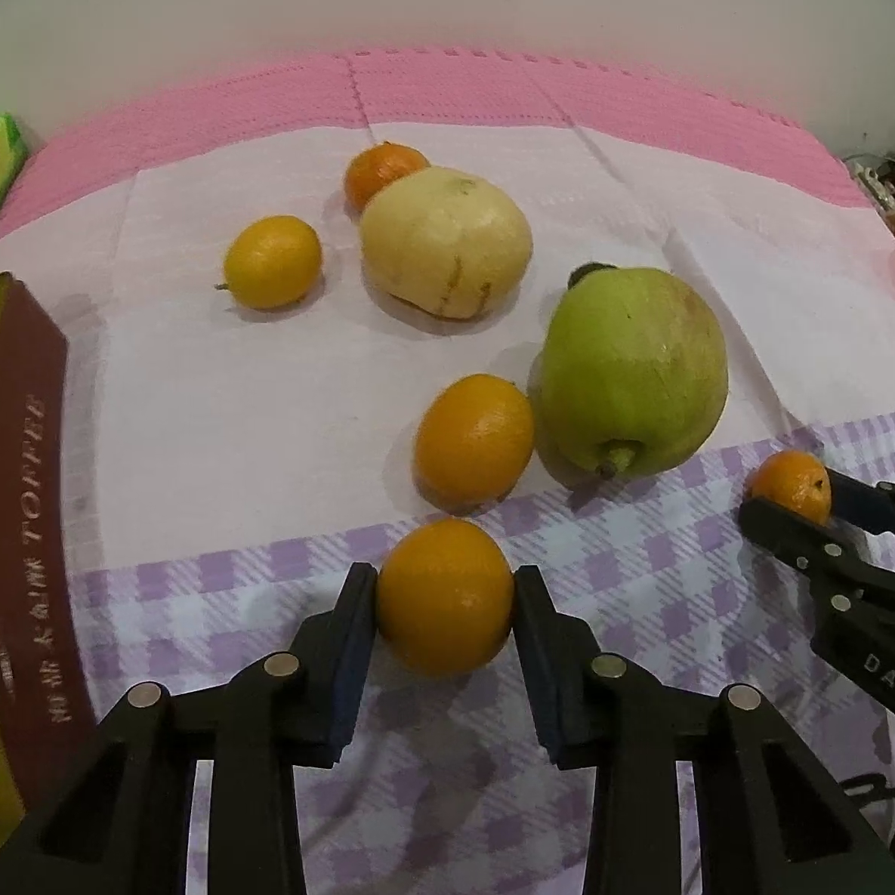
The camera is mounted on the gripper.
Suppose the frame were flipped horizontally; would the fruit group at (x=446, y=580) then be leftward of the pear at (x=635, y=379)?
no
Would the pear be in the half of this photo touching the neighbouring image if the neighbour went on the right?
yes
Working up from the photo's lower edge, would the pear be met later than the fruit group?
yes
